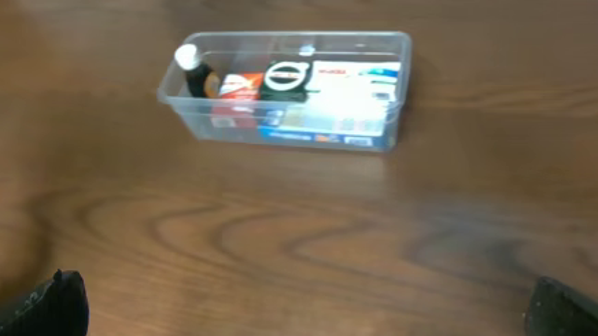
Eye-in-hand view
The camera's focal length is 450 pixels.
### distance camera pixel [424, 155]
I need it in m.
0.56 metres

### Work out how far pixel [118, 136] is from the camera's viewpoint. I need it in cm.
69 centimetres

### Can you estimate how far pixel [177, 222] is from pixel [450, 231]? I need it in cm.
33 centimetres

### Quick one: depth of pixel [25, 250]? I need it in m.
0.60 metres

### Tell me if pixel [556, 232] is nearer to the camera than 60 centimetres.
Yes

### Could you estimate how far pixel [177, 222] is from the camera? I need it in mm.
578 millimetres

